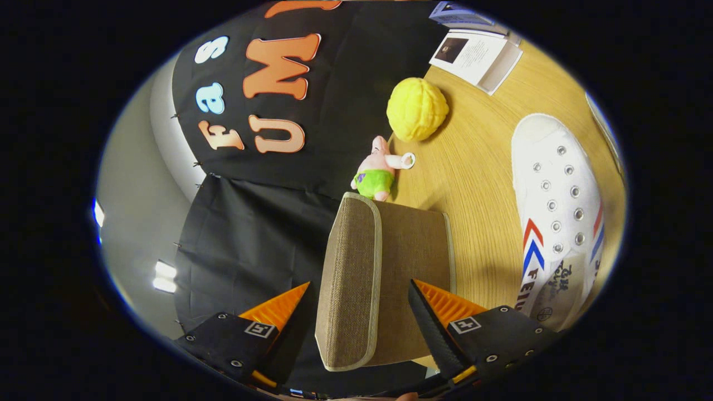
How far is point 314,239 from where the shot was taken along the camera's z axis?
101.0cm

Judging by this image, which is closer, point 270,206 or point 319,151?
point 319,151

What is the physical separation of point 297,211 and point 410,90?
99.8 centimetres

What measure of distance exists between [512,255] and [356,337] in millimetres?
190

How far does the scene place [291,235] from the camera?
98.9 centimetres

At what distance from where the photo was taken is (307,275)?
894 millimetres

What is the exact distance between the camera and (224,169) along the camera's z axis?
1.06 m

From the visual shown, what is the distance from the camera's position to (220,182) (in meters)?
1.09

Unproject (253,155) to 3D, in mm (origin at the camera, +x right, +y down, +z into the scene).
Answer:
(-663, -373, 932)

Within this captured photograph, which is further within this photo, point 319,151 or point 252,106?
point 319,151

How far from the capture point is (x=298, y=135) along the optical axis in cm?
79.4

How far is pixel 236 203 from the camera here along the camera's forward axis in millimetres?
1032

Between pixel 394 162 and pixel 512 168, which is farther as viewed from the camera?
pixel 394 162

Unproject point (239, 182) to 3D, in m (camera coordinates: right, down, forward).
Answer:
(-0.904, -0.219, 1.115)

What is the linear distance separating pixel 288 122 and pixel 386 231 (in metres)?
0.79

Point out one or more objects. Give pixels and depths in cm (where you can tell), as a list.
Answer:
- shoe (557, 217)
- box (384, 278): 19.4 cm

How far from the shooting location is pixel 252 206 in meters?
1.04
